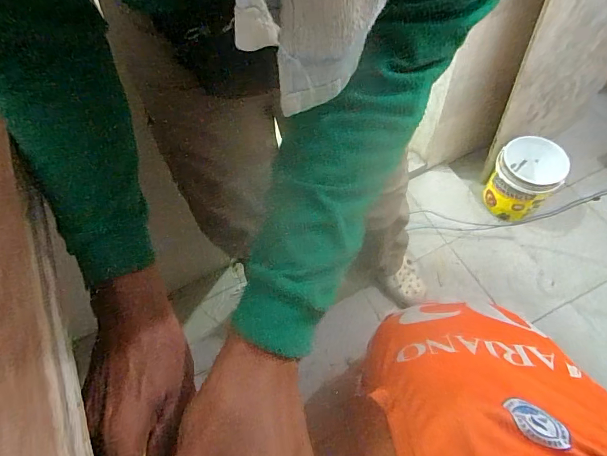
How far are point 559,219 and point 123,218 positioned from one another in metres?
1.32

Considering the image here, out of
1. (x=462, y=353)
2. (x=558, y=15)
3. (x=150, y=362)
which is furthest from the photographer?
(x=558, y=15)

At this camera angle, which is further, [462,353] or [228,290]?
[228,290]

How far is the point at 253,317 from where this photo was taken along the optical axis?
10.16 inches

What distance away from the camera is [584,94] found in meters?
1.32

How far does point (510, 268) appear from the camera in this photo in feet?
3.98

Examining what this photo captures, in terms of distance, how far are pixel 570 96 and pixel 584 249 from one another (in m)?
0.47

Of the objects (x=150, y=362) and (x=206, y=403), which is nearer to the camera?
(x=206, y=403)

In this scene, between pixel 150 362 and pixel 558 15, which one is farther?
pixel 558 15

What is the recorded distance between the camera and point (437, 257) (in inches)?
49.03

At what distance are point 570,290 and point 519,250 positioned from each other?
17.1 centimetres

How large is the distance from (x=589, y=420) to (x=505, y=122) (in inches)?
36.44

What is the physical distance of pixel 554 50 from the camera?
40.34 inches

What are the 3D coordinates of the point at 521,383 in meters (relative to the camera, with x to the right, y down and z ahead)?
(0.256, 0.183, 0.484)

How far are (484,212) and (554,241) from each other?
0.702ft

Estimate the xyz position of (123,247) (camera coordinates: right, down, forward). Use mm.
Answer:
(-153, 16, 349)

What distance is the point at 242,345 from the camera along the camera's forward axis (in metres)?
0.26

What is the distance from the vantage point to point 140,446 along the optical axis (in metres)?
0.29

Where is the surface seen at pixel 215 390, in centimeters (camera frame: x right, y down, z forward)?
(-5.3, 9.8, 24.8)

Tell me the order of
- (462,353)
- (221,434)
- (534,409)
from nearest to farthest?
(221,434)
(534,409)
(462,353)

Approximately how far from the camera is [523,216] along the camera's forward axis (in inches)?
49.27

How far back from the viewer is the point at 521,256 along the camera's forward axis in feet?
4.03

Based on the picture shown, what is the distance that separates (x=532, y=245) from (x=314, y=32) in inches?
49.56
